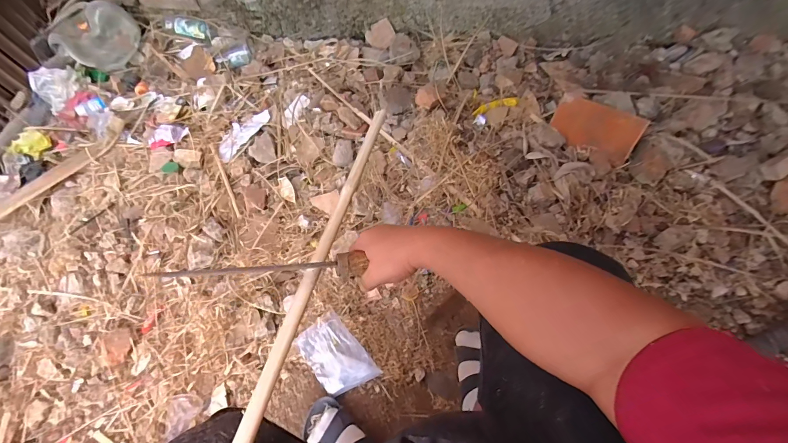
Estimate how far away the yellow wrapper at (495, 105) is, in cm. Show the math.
Edges: (473, 111), (518, 99)
True span ≈ 13.1 cm
Apparent span = √((518 - 473)² + (111 - 99)²) = 47 px
Focal length ≈ 350 px
Distance from the camera = focal length · true span / apparent span = 350 · 13.1 / 47 = 97.6 cm
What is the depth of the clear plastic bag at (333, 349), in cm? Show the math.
Edges: (317, 319), (365, 382)
True span ≈ 16.6 cm
Apparent span = √((365 - 317)² + (382 - 319)²) = 79 px
Distance from the camera = focal length · true span / apparent span = 350 · 16.6 / 79 = 73.5 cm
